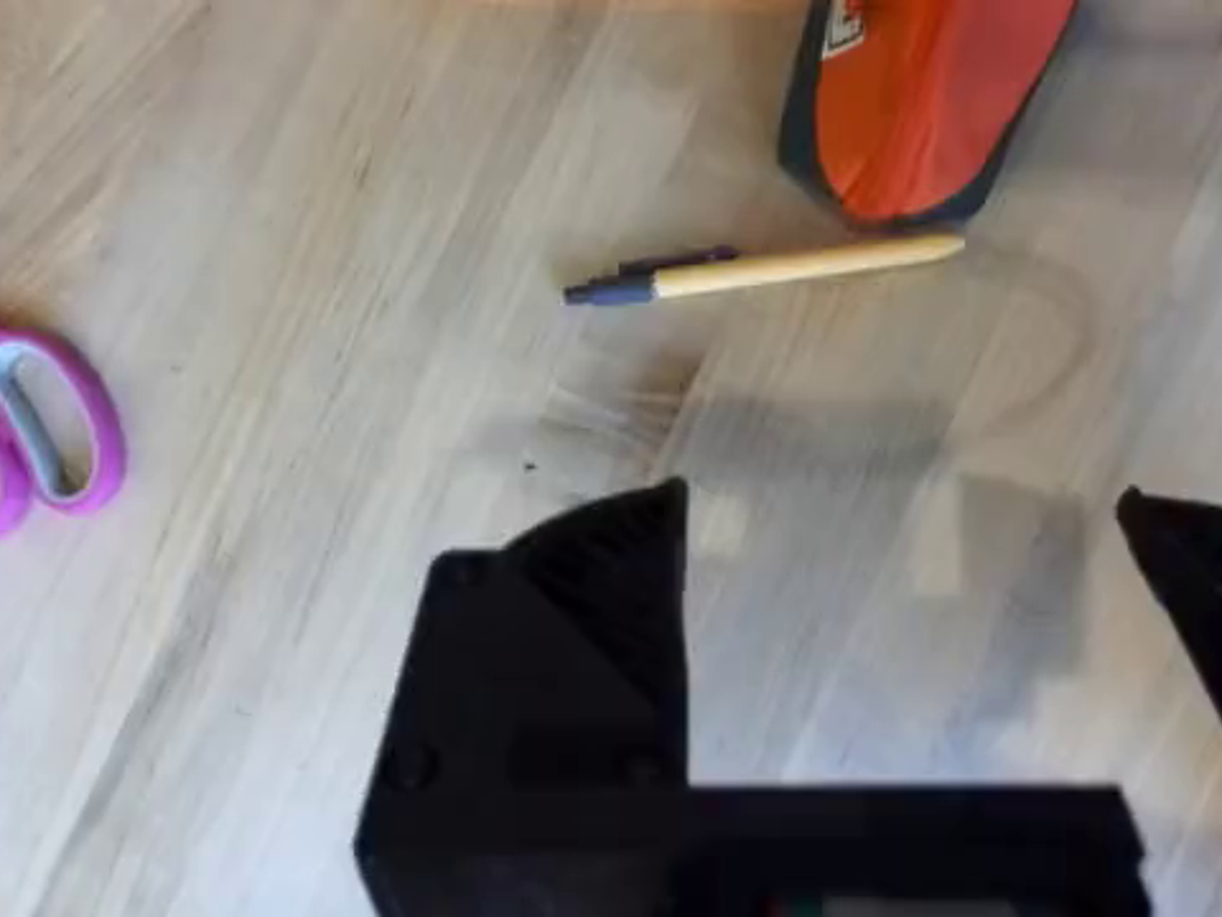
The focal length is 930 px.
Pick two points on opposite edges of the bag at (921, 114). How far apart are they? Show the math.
Actual span ≈ 8.3 cm
Edges: (782, 114), (1022, 114)
Span in the image = 1022 - 782 = 240 px
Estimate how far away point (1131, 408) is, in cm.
33.8
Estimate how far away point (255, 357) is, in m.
0.348
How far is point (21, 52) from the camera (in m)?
0.357
